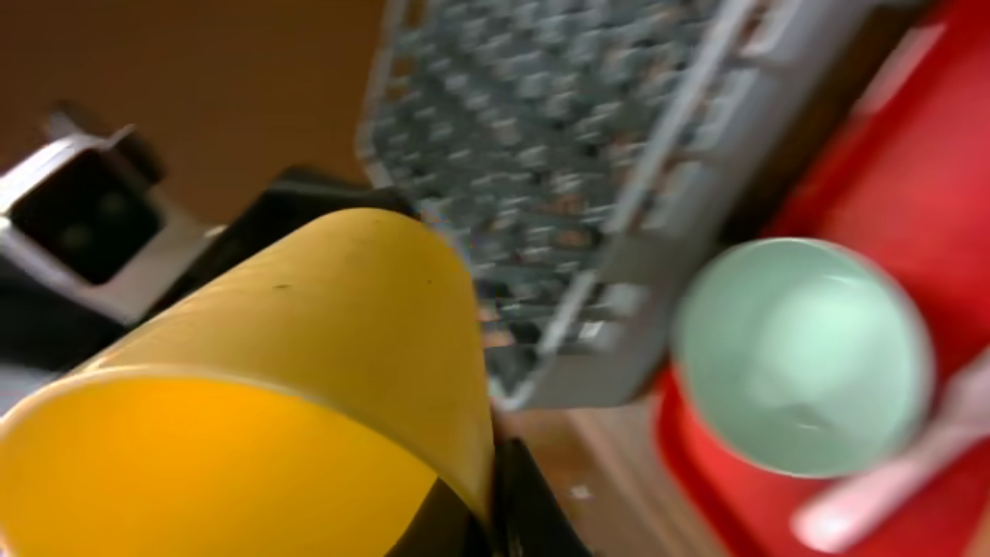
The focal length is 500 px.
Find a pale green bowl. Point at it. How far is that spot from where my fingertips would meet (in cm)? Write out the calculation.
Where the fingertips would meet: at (489, 461), depth ≈ 9.5 cm
Pale green bowl: at (802, 348), depth ≈ 28.8 cm
Ahead = object depth - fingertip depth = 28.8 - 9.5 = 19.3 cm
Right of the fingertips ≈ 18.0 cm
Down from the fingertips ≈ 0.7 cm
Straight-line distance = sqrt(ahead^2 + right^2 + down^2) = sqrt(19.3^2 + 18.0^2 + 0.7^2) = 26.4 cm
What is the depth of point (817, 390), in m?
0.280
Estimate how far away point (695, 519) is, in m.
0.341
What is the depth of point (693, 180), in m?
0.290
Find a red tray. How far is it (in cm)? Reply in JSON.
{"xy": [891, 198], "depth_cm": 25.7}
